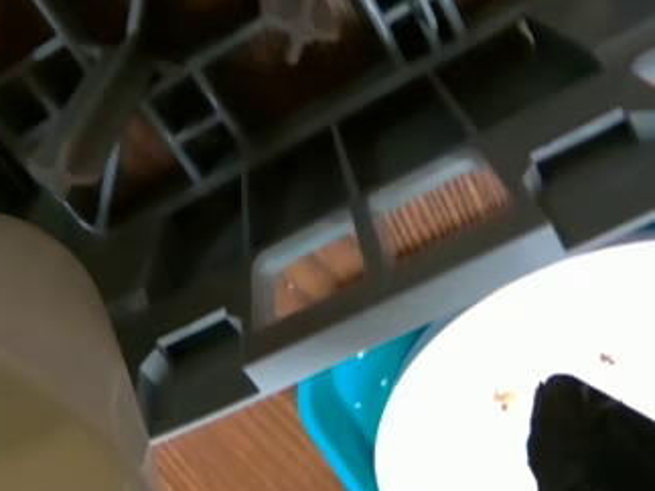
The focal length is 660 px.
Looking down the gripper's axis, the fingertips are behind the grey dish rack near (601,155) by 0.050 meters.
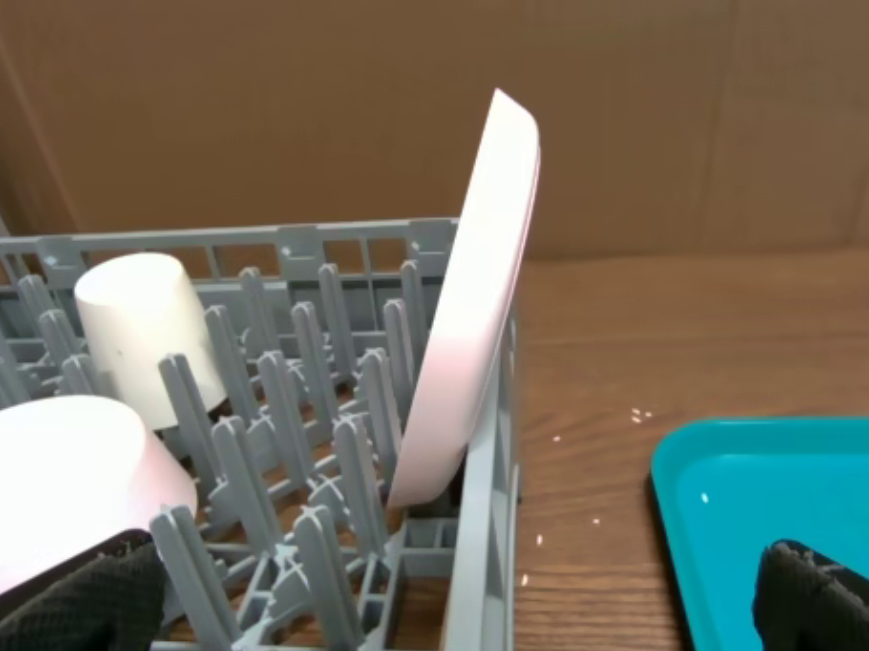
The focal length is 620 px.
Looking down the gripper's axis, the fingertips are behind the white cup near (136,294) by 0.245 meters.
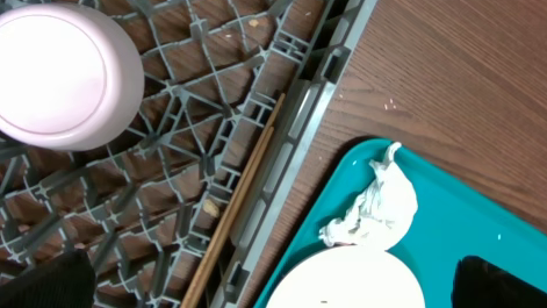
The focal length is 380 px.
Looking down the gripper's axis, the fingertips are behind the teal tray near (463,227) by 0.279 meters.
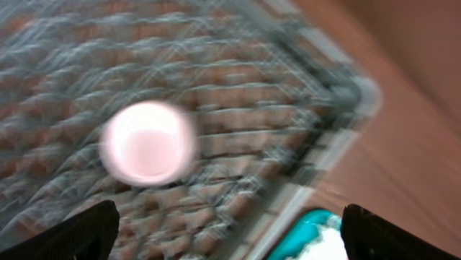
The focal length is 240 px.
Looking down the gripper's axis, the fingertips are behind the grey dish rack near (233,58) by 0.322 meters.
